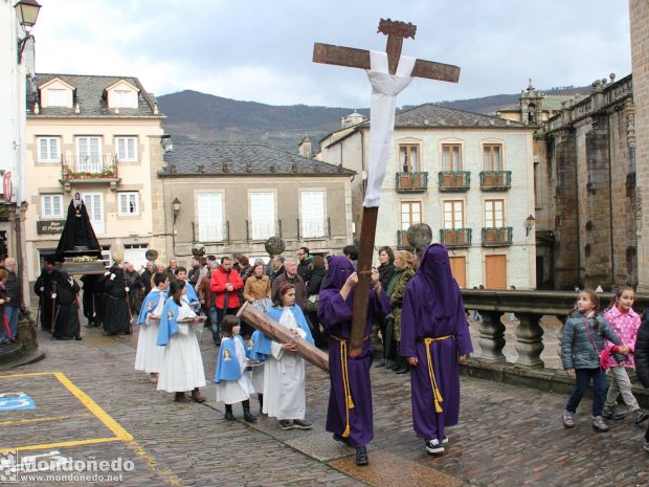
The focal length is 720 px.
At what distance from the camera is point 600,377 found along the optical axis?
7.11 metres

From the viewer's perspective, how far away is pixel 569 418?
7.09m

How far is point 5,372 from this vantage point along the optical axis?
12733 mm

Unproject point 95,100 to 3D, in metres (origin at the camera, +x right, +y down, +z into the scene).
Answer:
(-11.24, -7.05, 35.78)

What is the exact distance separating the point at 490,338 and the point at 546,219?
3773 centimetres

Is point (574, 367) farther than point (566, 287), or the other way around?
point (566, 287)

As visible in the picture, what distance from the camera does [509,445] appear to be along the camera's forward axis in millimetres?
6725

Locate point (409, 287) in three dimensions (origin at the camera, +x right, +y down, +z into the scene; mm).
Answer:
(821, 423, 6933)

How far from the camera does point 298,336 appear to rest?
804cm

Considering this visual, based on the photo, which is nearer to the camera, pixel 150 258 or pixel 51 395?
pixel 51 395

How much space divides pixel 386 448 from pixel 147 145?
3056 centimetres

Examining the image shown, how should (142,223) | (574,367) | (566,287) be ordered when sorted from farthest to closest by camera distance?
1. (566,287)
2. (142,223)
3. (574,367)

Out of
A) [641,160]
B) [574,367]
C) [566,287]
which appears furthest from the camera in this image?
[566,287]

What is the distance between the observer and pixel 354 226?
128 ft

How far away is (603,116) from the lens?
37866 millimetres

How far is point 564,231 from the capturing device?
42956mm

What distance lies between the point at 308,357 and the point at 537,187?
4046cm

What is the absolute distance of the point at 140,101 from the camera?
36.3 m

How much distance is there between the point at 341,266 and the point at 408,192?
31.9 m

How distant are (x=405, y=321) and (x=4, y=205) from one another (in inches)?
570

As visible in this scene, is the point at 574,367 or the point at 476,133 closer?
the point at 574,367

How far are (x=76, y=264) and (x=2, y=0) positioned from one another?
21.7ft

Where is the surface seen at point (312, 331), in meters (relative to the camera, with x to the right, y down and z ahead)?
(-0.22, 1.64, 13.48)
